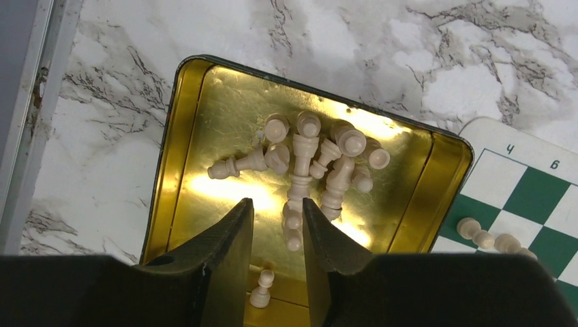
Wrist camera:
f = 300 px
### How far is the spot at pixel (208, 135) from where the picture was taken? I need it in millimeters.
It's 214 mm away.

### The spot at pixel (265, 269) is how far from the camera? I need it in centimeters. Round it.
Maybe 24 cm.

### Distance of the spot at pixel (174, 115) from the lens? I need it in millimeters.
Roughly 172 mm.

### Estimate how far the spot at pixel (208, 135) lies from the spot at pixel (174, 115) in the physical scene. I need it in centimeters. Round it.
About 4 cm, straight-line.

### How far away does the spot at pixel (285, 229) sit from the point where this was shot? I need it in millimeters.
I'd say 211 mm.

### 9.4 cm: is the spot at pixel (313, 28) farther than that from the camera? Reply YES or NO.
YES

